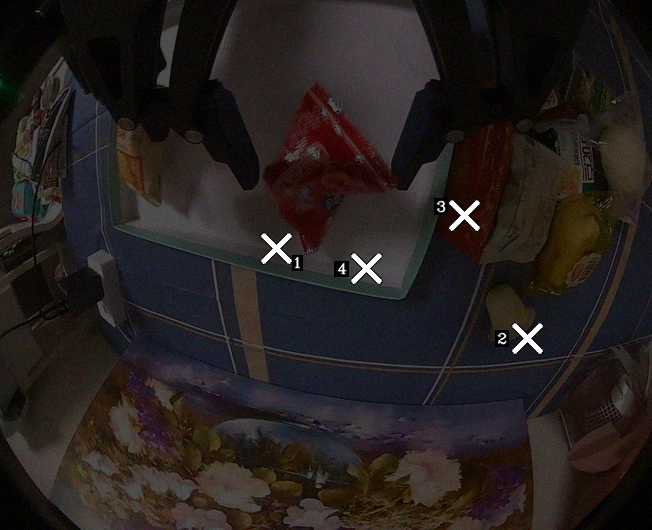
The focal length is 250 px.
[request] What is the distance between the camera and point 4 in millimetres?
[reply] 188 mm
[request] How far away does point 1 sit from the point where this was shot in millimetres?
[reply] 197 mm
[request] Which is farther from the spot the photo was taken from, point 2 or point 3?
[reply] Point 2
